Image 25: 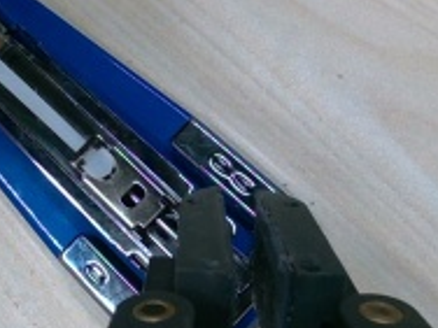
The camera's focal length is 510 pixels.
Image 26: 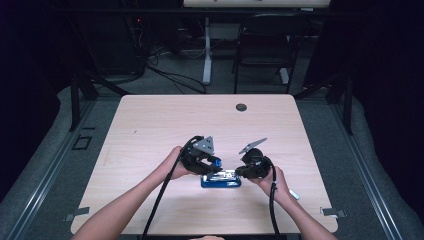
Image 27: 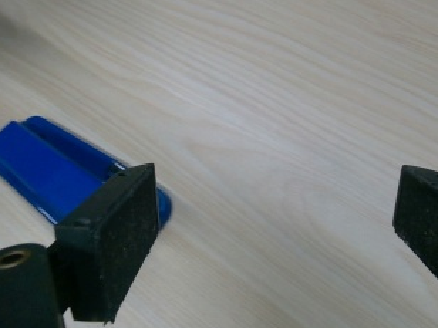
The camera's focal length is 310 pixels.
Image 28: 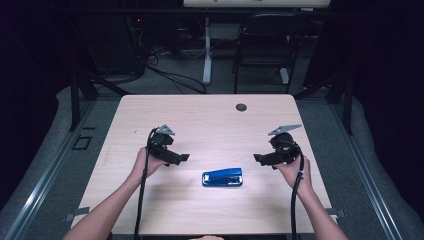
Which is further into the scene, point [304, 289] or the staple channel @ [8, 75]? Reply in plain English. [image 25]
The staple channel @ [8, 75], I'd say.

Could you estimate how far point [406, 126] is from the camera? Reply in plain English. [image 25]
Depth: 15.2 centimetres.

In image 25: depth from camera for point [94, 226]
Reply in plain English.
Roughly 12.8 centimetres.

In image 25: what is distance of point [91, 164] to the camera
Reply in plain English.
It's 13.2 centimetres away.

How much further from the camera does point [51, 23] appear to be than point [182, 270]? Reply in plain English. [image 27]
Approximately 10.5 centimetres.

